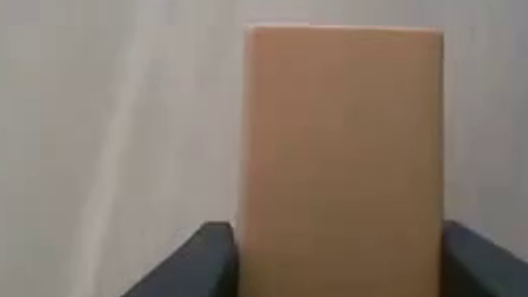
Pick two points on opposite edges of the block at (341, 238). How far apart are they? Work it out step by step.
Real size ≈ 2.8 cm
Edges: (238, 236), (438, 240)
Size in pixels = sqrt((438 - 238)^2 + (240 - 236)^2) = 200 px
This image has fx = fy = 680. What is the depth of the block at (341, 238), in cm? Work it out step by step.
Depth = focal length * real size / size in pixels = 680 * 2.8 / 200 = 9.5 cm
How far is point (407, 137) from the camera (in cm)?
9.9
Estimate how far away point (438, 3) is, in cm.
13.9
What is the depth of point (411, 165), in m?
0.099
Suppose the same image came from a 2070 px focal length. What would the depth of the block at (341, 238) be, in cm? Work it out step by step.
Depth = focal length * real size / size in pixels = 2070 * 2.8 / 200 = 29.0 cm
